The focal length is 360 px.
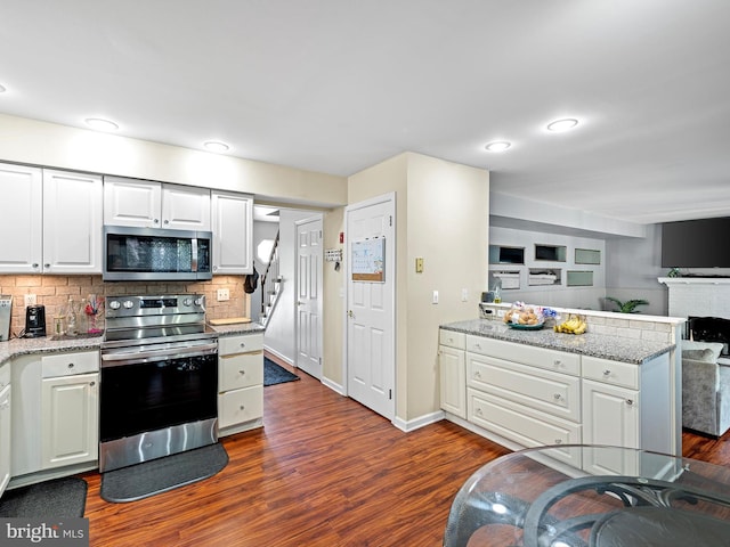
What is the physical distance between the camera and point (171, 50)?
5.70ft

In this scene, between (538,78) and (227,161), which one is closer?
(538,78)

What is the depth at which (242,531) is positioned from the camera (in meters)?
1.93

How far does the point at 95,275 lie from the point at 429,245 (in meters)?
2.82

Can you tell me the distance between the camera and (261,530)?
6.38 feet

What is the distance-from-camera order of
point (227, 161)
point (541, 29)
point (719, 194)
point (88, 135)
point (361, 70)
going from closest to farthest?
point (541, 29) < point (361, 70) < point (88, 135) < point (227, 161) < point (719, 194)

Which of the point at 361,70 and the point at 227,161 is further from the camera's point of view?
the point at 227,161

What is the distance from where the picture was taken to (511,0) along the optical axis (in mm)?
1390

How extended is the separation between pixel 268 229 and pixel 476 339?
574 centimetres

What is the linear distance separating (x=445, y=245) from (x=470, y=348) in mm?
971

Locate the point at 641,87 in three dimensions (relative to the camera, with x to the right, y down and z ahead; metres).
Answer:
(1.57, -1.06, 2.04)

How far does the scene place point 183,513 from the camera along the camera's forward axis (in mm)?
2072

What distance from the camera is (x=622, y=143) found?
2951mm

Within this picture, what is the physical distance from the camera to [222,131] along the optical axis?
2730mm

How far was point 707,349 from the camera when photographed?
3.17 meters

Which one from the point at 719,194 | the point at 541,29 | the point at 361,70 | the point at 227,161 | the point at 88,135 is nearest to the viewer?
the point at 541,29

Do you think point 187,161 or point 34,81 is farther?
point 187,161

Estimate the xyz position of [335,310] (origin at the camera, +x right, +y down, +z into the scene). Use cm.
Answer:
(-34, 43, 420)

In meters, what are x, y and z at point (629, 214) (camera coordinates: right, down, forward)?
(4.73, -1.05, 6.43)

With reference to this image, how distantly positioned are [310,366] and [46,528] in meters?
2.99

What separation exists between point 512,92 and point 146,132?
2611 mm

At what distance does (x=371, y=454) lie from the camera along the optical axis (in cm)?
277

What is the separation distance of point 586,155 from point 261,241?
19.9ft
